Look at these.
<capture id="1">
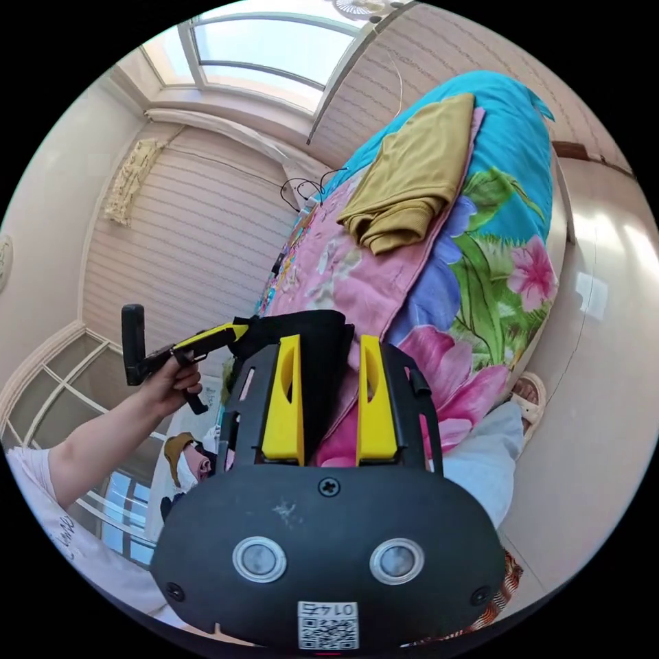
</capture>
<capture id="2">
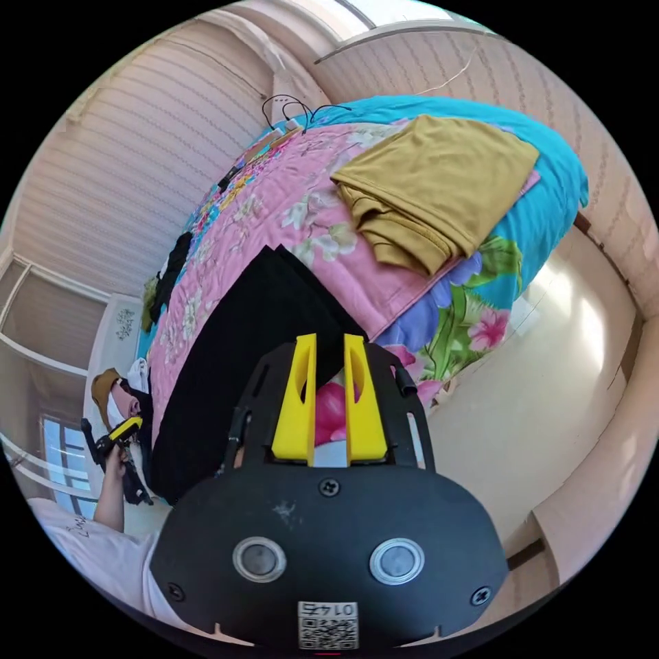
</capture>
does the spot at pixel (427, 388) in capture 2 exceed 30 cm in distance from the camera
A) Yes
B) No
A
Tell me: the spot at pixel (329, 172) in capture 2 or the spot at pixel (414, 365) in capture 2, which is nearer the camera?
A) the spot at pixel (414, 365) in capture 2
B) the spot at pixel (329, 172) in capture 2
A
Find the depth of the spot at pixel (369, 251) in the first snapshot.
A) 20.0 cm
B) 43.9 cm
B
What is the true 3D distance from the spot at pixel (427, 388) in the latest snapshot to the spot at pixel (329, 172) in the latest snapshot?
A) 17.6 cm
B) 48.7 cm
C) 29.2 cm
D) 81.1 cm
D
